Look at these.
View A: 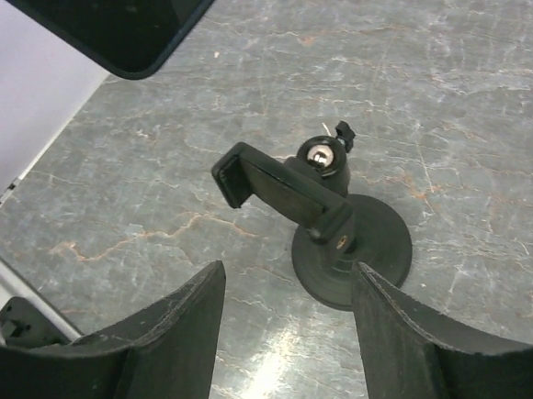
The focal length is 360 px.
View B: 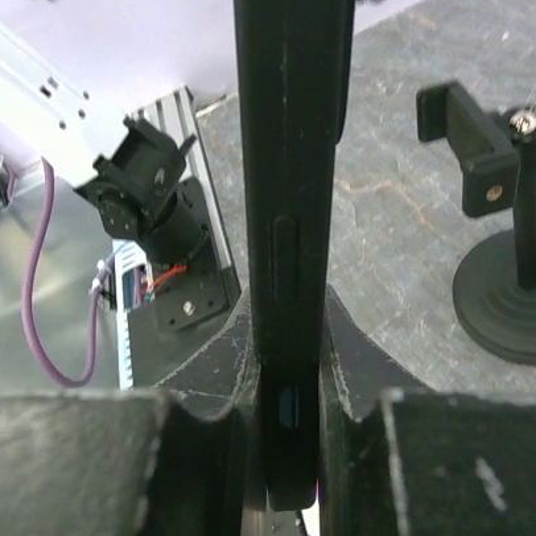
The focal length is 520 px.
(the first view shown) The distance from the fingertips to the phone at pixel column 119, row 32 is 11.2 centimeters.
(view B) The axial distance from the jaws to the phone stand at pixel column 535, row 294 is 11.6 centimeters.
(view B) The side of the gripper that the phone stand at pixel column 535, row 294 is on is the right.
